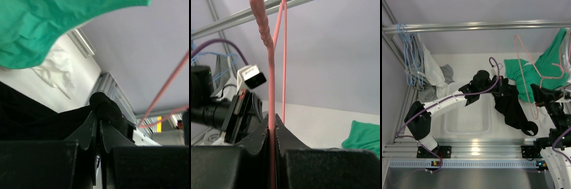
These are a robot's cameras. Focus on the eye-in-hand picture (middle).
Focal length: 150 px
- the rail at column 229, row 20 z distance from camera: 44.8 centimetres
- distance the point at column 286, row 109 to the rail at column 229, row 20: 56.6 centimetres
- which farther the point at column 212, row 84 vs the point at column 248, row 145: the point at column 212, row 84
